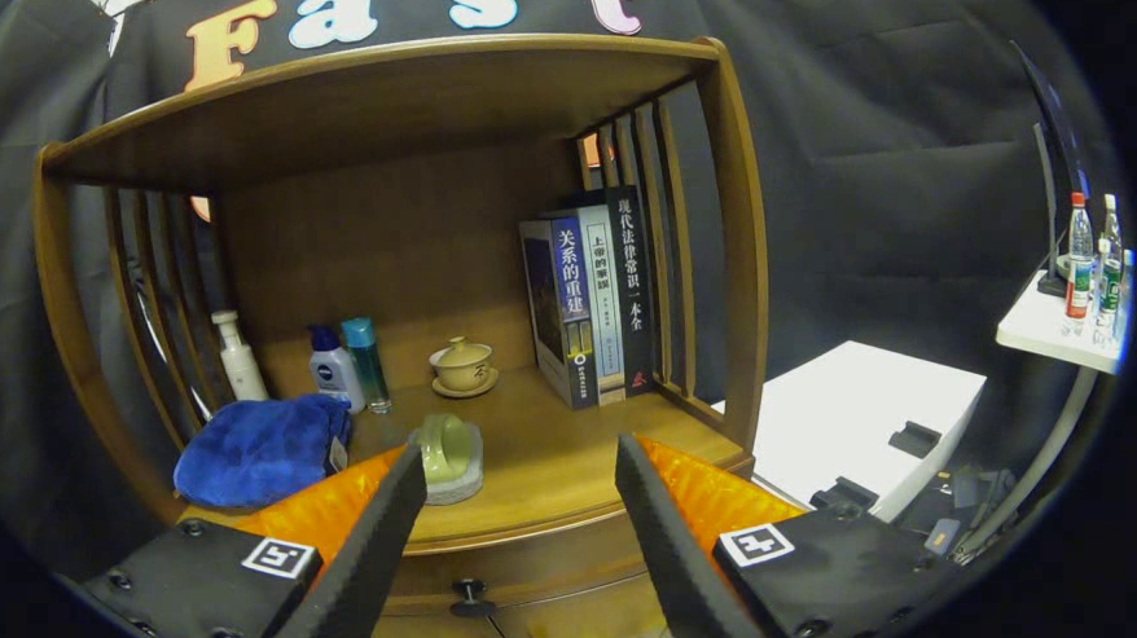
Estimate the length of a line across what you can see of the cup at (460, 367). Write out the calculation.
Physical size ≈ 8.3 cm
Opposite edges: (431, 367), (495, 367)
Size in pixels = 495 - 431 = 64 px
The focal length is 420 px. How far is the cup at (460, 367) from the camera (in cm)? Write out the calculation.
Depth = focal length × physical size / size in pixels = 420 × 8.3 / 64 = 54.5 cm
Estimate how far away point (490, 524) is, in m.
0.29
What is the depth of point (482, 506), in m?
0.31
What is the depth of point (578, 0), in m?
1.09
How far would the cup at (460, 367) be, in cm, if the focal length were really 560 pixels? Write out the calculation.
Depth = focal length × physical size / size in pixels = 560 × 8.3 / 64 = 72.6 cm
